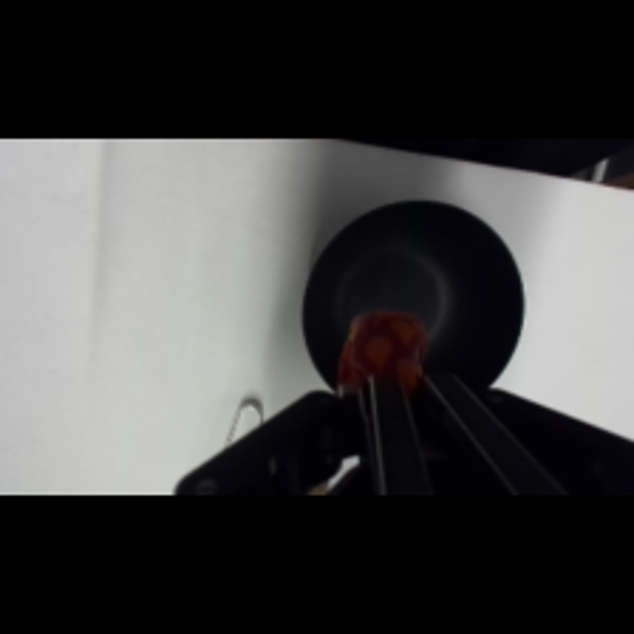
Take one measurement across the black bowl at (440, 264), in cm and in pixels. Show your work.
Physical size ≈ 17.5 cm
Edges: (307, 294), (522, 294)
Size in pixels = 522 − 307 = 215 px
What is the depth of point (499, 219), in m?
0.321
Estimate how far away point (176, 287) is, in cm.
31.5
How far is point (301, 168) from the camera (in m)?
0.304
